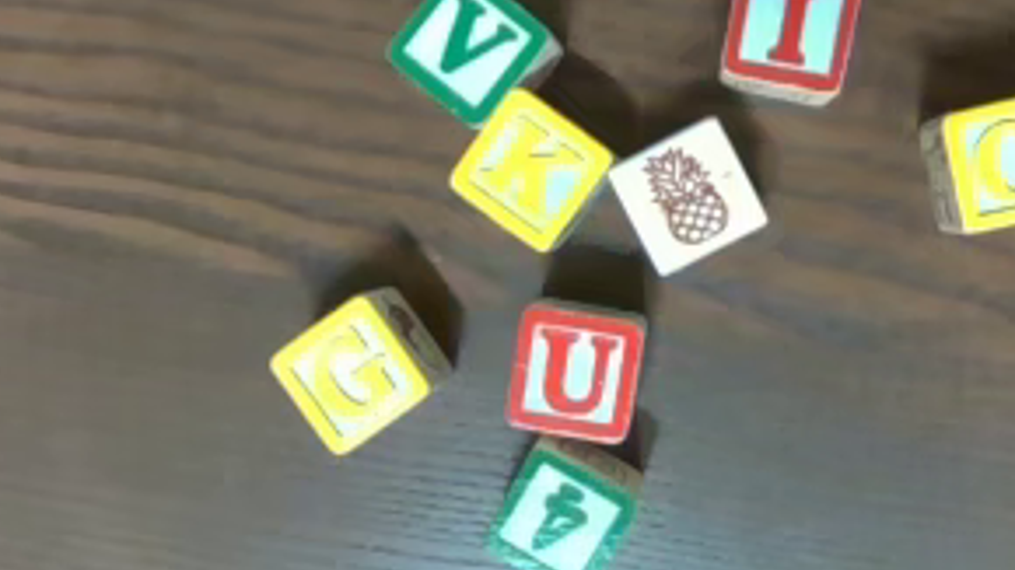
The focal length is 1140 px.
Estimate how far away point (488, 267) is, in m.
0.310
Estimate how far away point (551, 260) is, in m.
0.310
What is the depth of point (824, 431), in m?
0.311
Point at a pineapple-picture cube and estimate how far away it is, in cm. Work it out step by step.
Location: (684, 187)
Endpoints: (634, 223), (744, 169)
Span in the image = √((744 - 634)² + (223 - 169)²) = 123 px
Physical span ≈ 3.0 cm
Distance from the camera = focal length × physical span / span in the image = 1140 × 3.0 / 123 = 27.8 cm
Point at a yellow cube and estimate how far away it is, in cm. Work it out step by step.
Location: (365, 361)
Endpoints: (303, 409), (422, 324)
Span in the image = √((422 - 303)² + (409 - 324)²) = 146 px
Physical span ≈ 3.6 cm
Distance from the camera = focal length × physical span / span in the image = 1140 × 3.6 / 146 = 28.1 cm
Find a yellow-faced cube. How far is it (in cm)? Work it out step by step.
Location: (995, 148)
Endpoints: (988, 108), (1013, 224)
Span in the image = √((1013 - 988)² + (224 - 108)²) = 119 px
Physical span ≈ 2.9 cm
Distance from the camera = focal length × physical span / span in the image = 1140 × 2.9 / 119 = 27.8 cm
